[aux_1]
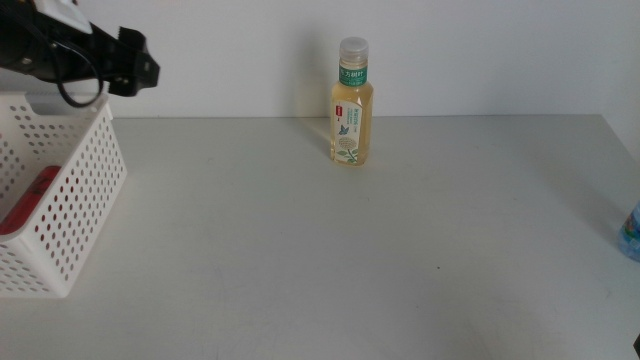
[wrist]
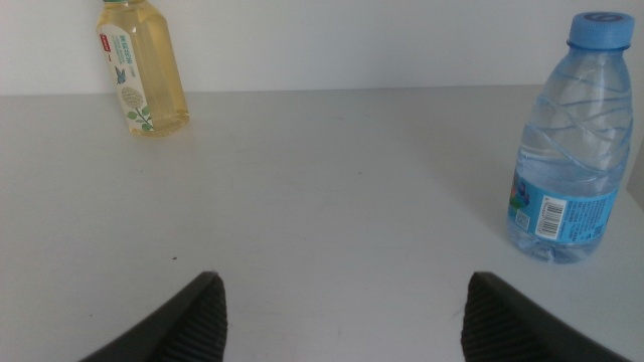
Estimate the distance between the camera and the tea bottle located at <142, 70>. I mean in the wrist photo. 49.1 cm
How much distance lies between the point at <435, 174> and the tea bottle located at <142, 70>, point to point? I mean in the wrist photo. 32.6 cm
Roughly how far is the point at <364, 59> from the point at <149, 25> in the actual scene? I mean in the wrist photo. 26.4 cm
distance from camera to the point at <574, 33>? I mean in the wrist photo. 26.4 cm
